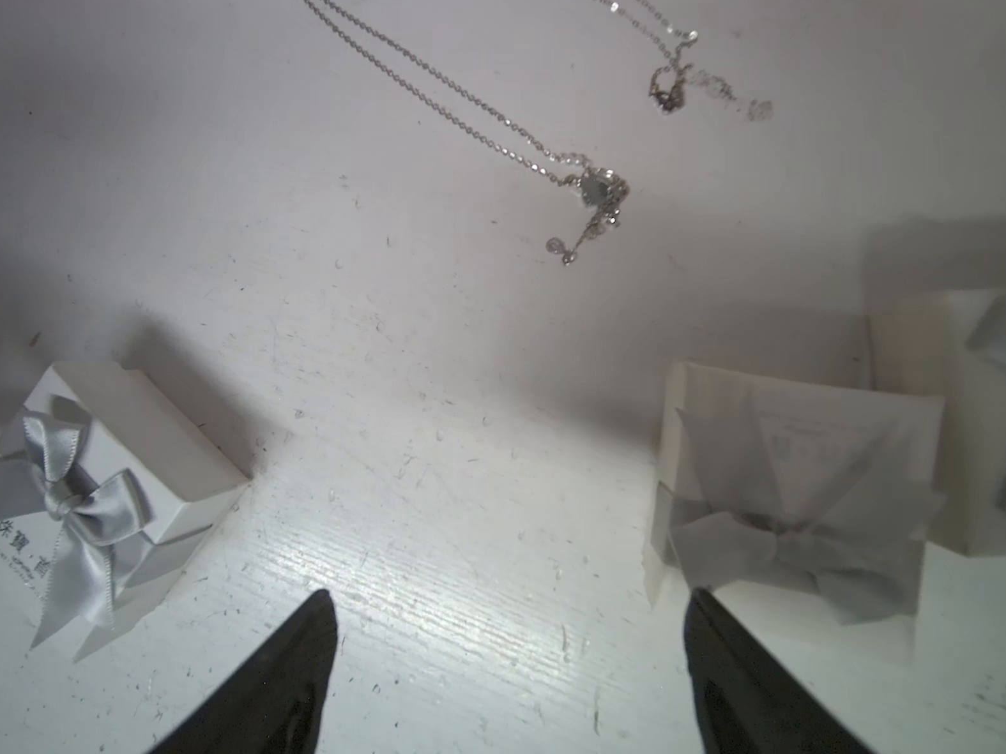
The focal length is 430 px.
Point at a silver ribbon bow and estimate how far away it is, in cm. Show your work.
Position in the image: (35, 481)
Opposite edges: (23, 432), (112, 627)
Apparent size = sqrt((112 - 23)**2 + (627 - 432)**2) = 214 px
Physical size ~ 7.3 cm
Depth = focal length * physical size / apparent size = 430 * 7.3 / 214 = 14.7 cm
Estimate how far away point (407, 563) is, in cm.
17.8
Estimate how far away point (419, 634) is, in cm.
17.7
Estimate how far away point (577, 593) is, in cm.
17.0
